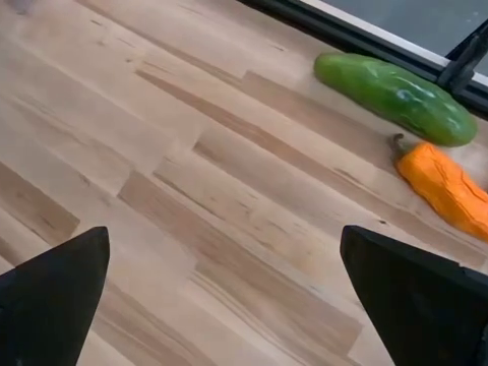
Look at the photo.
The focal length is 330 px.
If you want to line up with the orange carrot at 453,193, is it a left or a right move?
right
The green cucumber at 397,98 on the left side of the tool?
no
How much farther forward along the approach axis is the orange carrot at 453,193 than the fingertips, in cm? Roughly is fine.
18 cm
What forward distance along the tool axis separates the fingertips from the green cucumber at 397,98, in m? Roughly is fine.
0.23 m
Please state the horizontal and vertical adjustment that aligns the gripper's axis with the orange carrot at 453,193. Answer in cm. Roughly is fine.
22 cm right, 6 cm down
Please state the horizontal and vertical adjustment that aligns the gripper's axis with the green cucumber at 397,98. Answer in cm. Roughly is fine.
18 cm right, 2 cm up
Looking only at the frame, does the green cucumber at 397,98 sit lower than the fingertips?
no
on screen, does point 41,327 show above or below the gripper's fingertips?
below
